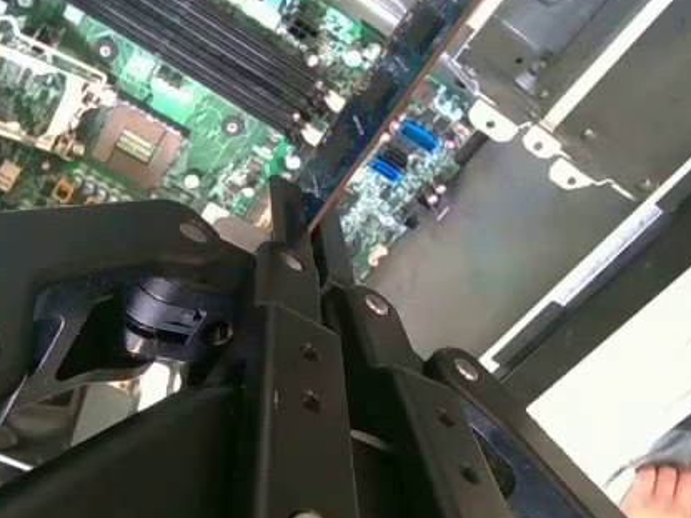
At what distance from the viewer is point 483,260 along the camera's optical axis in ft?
1.057

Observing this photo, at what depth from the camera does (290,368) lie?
8.6 centimetres

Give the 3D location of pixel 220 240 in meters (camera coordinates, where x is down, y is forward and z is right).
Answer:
(-0.003, 0.114, -0.022)

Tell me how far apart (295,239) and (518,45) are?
0.266 meters

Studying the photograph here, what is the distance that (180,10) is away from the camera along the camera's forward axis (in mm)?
307

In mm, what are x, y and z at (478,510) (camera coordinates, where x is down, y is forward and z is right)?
(29, 77, 15)

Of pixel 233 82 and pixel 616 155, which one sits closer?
pixel 616 155

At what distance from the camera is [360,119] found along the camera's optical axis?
5.84 inches

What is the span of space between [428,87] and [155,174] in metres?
0.154

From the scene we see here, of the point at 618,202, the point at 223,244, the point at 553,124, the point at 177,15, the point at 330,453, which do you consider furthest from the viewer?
the point at 177,15

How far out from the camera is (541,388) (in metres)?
0.256

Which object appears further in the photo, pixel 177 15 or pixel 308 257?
pixel 177 15

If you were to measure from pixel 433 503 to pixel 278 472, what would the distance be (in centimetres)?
2.0

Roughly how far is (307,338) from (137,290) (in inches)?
1.12

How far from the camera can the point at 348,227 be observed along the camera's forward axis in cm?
39.0

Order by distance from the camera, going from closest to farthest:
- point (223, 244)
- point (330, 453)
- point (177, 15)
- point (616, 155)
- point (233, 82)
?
point (330, 453) < point (223, 244) < point (616, 155) < point (177, 15) < point (233, 82)

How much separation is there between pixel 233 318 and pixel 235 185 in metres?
0.265

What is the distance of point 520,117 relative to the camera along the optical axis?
215mm

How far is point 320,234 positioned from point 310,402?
6.4cm

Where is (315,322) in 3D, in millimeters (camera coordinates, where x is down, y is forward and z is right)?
(10, 100, -5)

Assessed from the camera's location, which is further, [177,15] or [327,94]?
[327,94]

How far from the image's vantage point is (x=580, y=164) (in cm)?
22.5

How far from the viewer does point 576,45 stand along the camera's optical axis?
34.5 cm
